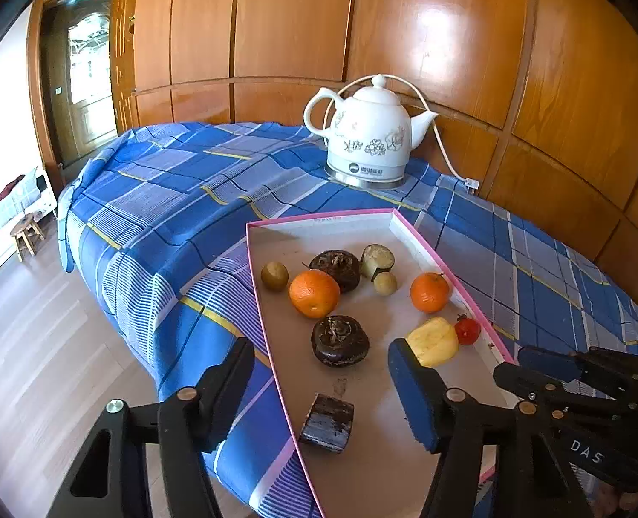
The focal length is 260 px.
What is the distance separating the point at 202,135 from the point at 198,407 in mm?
754

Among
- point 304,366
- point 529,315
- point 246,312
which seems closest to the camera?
point 304,366

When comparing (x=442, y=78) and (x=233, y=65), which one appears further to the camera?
(x=233, y=65)

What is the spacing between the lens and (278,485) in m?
0.116

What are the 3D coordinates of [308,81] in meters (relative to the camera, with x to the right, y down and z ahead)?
(-0.028, -0.465, 0.569)

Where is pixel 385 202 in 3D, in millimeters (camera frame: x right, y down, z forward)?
(105, -91, 400)

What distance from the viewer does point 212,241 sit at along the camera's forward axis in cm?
28.1

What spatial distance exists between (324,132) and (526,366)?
456 millimetres

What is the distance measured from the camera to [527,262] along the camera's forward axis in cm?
34.0

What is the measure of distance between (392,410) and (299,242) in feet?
0.673

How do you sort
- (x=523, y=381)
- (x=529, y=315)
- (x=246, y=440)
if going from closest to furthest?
1. (x=523, y=381)
2. (x=246, y=440)
3. (x=529, y=315)

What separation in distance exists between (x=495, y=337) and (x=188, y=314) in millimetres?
286

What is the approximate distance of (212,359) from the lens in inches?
7.18

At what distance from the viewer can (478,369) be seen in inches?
7.62

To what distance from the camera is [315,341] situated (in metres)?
0.191

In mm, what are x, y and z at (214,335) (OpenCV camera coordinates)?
(-87, 62, 197)

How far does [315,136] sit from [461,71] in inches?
15.75

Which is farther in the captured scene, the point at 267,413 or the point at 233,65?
the point at 233,65

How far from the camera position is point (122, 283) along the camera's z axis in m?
0.247

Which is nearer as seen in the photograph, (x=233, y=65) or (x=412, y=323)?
(x=412, y=323)

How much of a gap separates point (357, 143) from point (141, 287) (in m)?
0.369

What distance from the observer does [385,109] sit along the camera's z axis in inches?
14.45

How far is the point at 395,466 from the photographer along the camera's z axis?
0.443 feet
